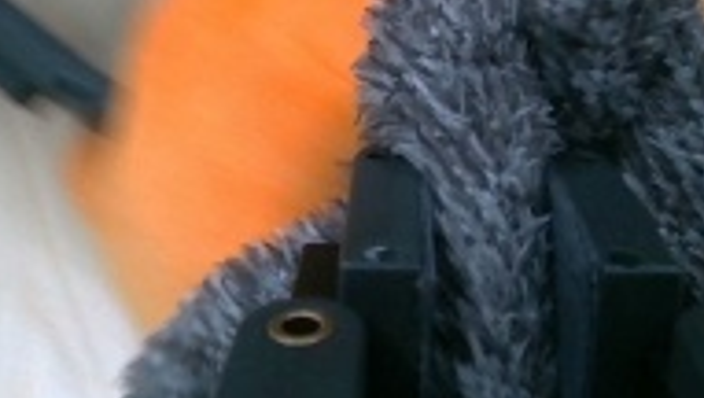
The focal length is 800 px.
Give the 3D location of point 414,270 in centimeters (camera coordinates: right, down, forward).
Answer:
(0.5, 0.6, 6.9)

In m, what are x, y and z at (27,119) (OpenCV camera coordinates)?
(-0.107, -0.027, 0.271)

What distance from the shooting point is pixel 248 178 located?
4.14 inches

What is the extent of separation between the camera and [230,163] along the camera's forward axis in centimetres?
10.6

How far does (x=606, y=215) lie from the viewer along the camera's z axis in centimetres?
7.4

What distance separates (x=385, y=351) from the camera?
0.071 metres

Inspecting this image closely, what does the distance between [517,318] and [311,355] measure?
24mm

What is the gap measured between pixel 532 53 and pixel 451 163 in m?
0.014

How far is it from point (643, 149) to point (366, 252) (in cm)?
3.4

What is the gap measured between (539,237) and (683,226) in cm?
1.7

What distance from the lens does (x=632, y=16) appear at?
76 millimetres

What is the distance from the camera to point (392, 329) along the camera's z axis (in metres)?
0.071

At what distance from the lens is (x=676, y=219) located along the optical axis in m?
0.084

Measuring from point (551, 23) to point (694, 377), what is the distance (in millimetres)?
36

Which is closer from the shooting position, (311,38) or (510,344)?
(510,344)

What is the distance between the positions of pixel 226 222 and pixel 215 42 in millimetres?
25

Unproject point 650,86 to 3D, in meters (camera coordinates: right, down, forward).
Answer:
(0.031, -0.012, 0.081)

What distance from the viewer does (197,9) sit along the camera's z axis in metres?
0.115

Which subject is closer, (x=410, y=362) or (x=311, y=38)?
(x=410, y=362)

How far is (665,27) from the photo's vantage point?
7.7 centimetres
